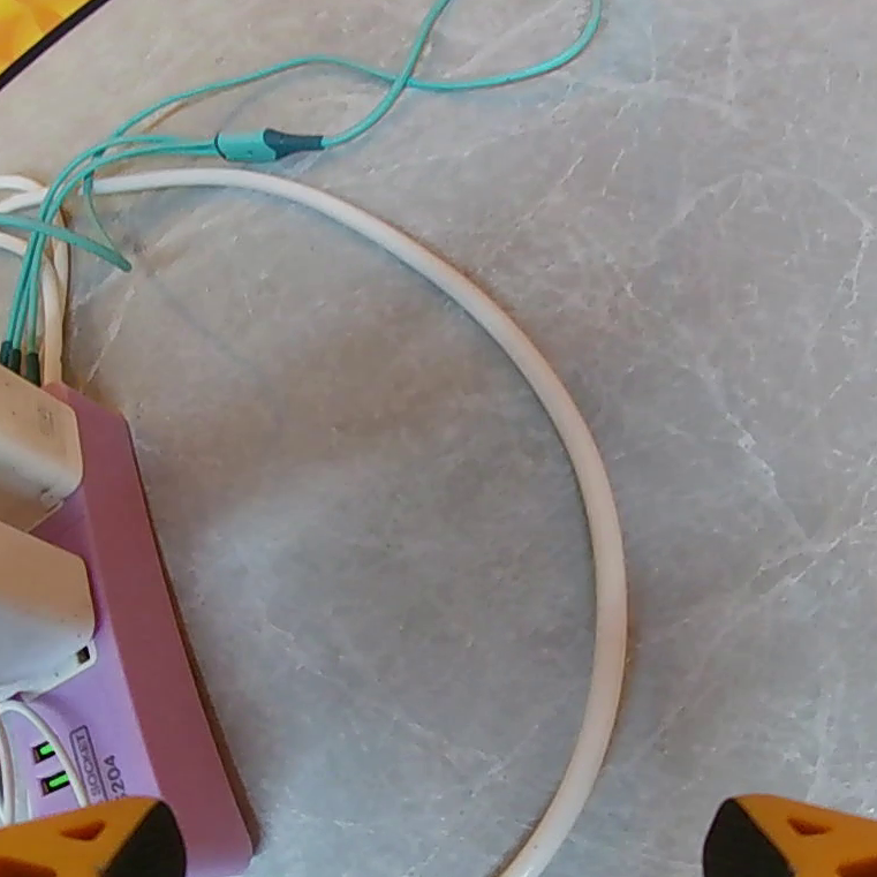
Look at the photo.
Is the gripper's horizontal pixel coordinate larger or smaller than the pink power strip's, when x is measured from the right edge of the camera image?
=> smaller
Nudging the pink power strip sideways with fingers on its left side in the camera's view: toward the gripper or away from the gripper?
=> toward the gripper
